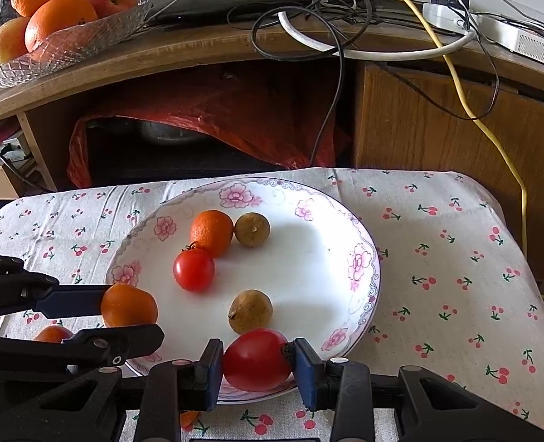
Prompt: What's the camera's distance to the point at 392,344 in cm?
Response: 19.3

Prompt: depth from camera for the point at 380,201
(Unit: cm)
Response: 28.6

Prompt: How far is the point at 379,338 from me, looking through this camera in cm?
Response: 19.6

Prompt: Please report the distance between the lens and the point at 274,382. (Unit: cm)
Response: 12.3

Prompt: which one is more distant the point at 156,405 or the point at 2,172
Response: point at 2,172

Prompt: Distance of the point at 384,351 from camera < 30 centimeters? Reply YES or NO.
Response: YES

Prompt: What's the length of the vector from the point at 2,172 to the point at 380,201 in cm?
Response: 43.9

